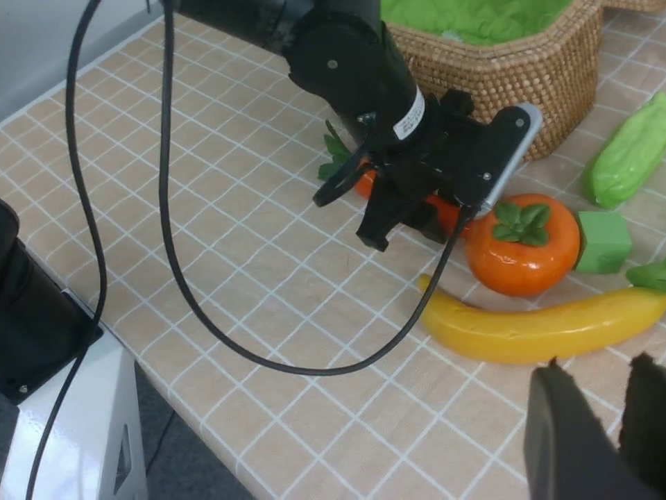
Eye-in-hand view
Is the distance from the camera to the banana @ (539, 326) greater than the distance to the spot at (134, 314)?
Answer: No
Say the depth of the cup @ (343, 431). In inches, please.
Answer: No cup in view, so I can't say.
